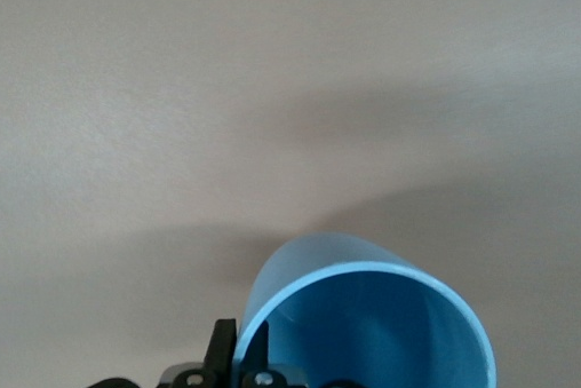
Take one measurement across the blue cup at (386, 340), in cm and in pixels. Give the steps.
True size ~ 7.5 cm
Edges: (240, 334), (490, 345)
Size in pixels = sqrt((490 - 240)**2 + (345 - 334)**2) = 250 px
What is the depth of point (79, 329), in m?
0.27
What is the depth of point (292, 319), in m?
0.25
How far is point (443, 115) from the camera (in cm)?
25.3
